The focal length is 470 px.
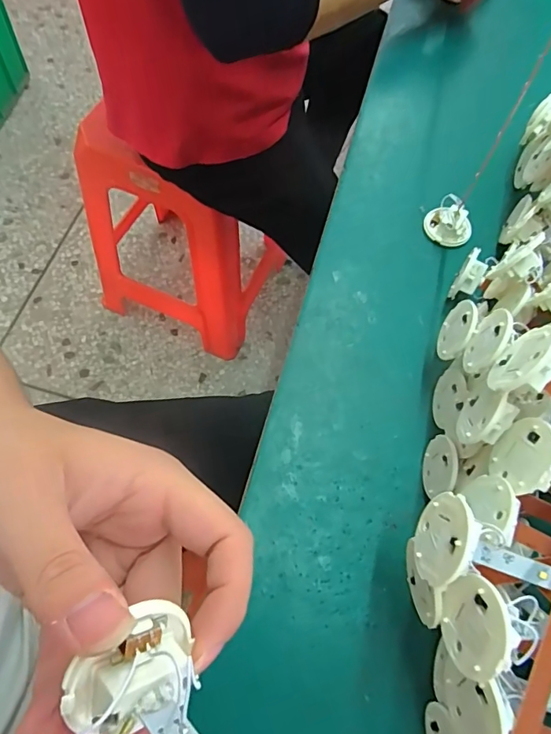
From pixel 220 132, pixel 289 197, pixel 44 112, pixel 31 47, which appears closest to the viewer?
pixel 220 132

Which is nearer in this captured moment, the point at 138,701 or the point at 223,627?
the point at 138,701

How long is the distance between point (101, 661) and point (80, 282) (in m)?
1.24

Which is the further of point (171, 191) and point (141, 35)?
point (171, 191)

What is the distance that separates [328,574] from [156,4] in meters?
0.59

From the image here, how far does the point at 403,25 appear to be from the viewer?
0.54m

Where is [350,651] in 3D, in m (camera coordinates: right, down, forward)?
(0.042, 0.156, 0.255)

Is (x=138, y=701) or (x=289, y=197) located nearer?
(x=138, y=701)

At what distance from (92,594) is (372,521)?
7.74 inches

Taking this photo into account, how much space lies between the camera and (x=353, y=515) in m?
0.29

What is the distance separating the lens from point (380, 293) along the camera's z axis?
36.3 cm

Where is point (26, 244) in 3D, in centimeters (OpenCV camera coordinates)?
(-66.7, -32.8, 128.3)

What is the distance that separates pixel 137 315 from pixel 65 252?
285 millimetres

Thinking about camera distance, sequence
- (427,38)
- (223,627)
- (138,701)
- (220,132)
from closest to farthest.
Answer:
(138,701) < (223,627) < (427,38) < (220,132)

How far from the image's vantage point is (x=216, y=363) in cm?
115.8

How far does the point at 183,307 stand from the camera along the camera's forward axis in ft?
3.47

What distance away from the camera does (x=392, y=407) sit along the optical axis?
0.32 meters

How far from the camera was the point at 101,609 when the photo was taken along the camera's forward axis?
0.12m

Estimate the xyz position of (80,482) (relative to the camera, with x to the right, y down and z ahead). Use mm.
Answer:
(-66, 39, 161)

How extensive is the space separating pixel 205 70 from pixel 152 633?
2.047 feet

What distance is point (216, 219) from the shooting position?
847 mm

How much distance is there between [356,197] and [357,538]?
0.28 metres

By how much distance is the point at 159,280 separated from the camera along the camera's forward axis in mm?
1262
